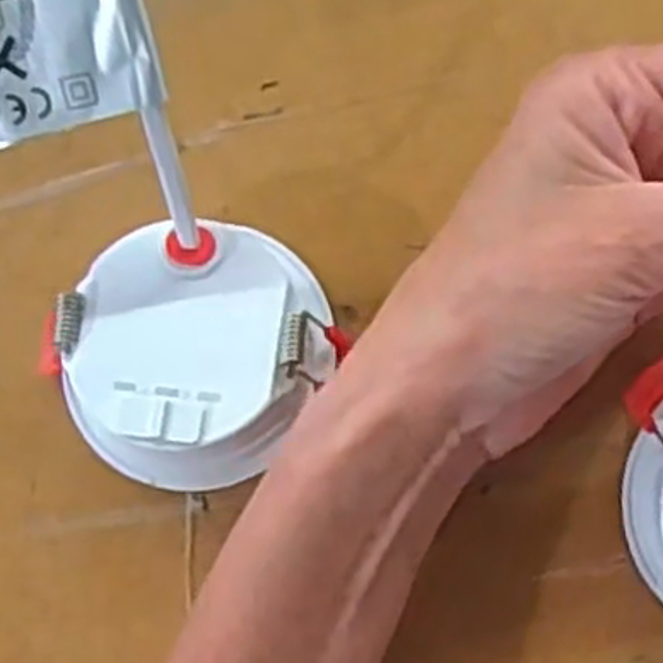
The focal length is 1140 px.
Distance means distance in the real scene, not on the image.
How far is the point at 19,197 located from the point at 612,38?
169 mm

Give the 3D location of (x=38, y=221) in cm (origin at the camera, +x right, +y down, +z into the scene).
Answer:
(-8.2, -3.1, 32.2)

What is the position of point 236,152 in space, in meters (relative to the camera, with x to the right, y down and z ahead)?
(-0.026, -0.049, 0.318)

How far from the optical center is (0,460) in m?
0.322

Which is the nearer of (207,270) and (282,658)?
(282,658)

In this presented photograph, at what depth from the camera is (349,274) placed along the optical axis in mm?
309

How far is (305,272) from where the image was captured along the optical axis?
0.304 meters

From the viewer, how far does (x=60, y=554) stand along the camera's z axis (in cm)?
31.9

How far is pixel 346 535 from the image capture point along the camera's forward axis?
255mm

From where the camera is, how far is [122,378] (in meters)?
0.284

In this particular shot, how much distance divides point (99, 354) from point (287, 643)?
8.6cm

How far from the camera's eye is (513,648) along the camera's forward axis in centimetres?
29.8

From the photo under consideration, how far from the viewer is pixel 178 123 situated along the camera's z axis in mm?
320

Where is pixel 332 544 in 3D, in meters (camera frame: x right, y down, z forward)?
(0.000, 0.048, 0.254)

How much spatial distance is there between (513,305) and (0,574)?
0.558 ft

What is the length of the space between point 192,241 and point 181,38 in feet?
0.223

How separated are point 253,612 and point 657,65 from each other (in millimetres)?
149

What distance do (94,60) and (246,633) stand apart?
13.1 cm

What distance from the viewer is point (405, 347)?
242mm
